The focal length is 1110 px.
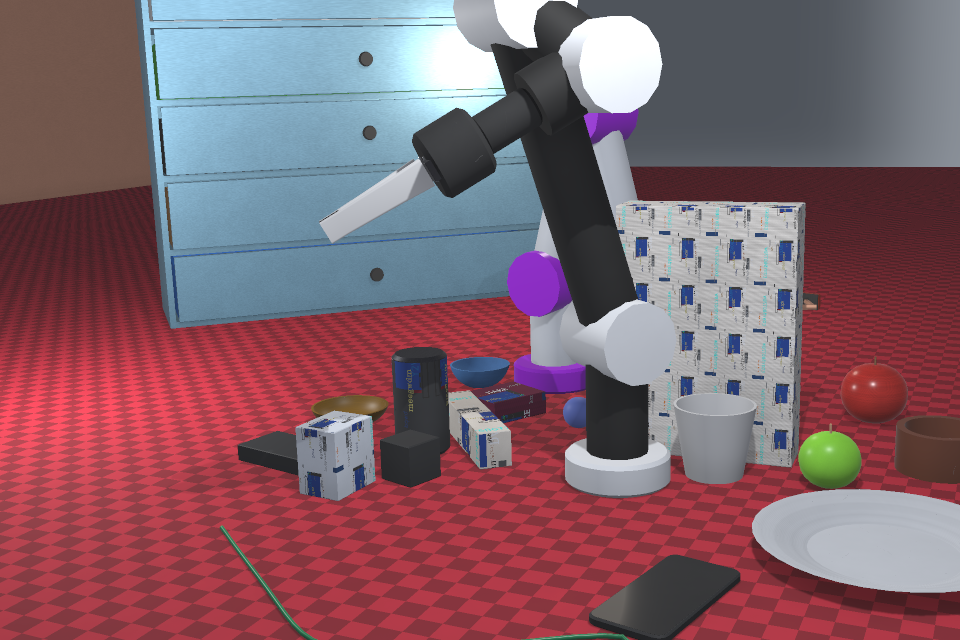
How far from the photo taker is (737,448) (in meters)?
1.188

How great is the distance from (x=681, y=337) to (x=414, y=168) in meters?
0.418

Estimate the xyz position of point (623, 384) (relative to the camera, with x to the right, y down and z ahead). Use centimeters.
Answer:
(15.1, 6.8, 116.4)

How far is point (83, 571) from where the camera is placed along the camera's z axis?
1.028 meters

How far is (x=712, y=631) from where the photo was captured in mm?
878

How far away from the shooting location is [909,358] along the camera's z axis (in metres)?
1.705

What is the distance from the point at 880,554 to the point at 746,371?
29.2 centimetres

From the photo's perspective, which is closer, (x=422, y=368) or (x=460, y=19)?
(x=460, y=19)

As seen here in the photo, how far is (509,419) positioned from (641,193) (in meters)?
3.089

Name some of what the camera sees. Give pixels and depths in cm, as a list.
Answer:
- bowl (480,371): 158.4 cm
- ball (575,412): 139.1 cm

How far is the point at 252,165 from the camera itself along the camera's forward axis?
2.086 meters

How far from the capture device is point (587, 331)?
1160 mm

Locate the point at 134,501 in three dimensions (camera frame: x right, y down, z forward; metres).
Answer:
(-0.376, 0.197, 1.203)

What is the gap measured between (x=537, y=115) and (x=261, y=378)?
0.833m

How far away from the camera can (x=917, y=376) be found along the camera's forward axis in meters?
1.602

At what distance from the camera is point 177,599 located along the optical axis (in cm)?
96.4

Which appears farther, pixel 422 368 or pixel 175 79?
pixel 175 79
